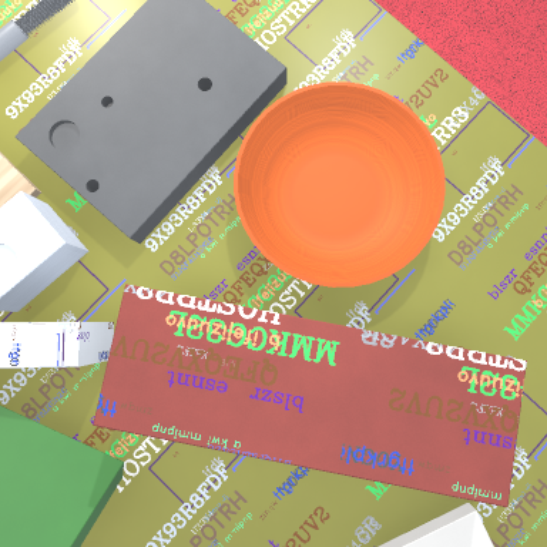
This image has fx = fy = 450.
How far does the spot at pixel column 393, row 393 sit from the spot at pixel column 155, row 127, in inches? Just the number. 9.8
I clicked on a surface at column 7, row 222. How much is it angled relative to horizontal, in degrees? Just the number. 0
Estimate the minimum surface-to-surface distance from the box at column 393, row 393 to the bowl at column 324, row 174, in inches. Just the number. 1.0
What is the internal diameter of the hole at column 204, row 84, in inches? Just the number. 0.4
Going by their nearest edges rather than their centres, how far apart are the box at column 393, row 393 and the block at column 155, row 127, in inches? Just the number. 1.8
